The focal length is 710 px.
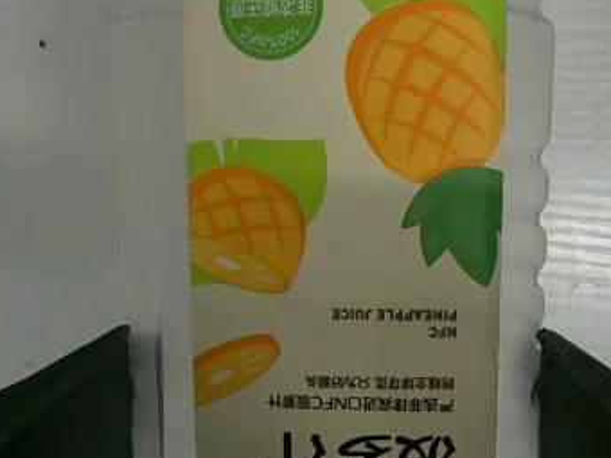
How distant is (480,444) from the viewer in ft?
0.369

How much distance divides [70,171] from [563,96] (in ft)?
0.448

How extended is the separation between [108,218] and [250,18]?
0.106 metres

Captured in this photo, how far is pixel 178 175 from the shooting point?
120 millimetres

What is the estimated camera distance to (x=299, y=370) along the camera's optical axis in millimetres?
116

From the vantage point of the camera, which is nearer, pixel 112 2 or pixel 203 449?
pixel 203 449

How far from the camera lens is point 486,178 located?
0.355 feet

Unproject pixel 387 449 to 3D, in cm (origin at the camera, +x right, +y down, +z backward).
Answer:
(1.4, 3.7, -11.5)

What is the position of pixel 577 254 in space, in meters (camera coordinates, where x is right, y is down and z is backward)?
(0.074, 0.007, -0.186)

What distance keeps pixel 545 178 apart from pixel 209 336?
109 millimetres

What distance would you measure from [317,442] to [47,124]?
13.0 cm

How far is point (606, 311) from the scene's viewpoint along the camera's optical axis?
0.187 m

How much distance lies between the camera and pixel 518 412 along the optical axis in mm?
137

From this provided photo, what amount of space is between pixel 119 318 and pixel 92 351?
0.253 ft

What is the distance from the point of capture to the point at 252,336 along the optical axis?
0.382 feet

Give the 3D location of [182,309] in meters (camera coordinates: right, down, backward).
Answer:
(-0.021, 0.014, -0.122)

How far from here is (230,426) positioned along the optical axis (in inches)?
4.67

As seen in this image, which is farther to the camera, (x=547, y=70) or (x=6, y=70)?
(x=6, y=70)

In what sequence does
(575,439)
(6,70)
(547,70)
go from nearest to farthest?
1. (575,439)
2. (547,70)
3. (6,70)

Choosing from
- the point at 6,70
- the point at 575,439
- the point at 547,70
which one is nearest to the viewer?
the point at 575,439

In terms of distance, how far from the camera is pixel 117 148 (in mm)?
201

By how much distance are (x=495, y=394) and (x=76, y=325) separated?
13.5 cm
